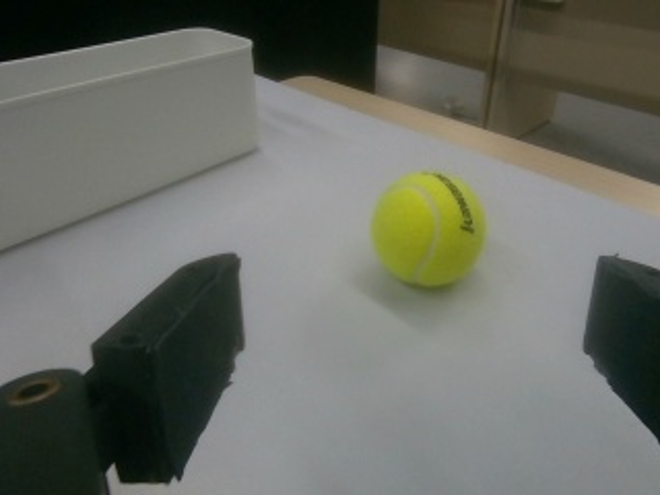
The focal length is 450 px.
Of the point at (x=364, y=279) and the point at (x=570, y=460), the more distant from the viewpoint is the point at (x=364, y=279).
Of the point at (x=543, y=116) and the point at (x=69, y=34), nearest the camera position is the point at (x=69, y=34).
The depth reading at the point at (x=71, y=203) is 34cm.
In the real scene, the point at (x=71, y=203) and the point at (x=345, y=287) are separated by 21cm, point to point.
